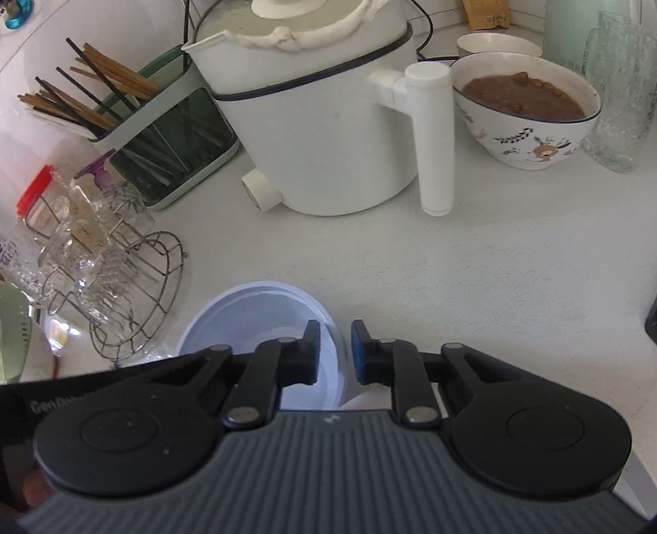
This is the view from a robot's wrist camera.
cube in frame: no
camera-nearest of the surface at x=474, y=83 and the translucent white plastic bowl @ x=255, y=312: translucent white plastic bowl @ x=255, y=312
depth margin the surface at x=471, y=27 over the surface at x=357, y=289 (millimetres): 256
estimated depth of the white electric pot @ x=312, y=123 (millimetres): 182
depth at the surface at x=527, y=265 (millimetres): 188
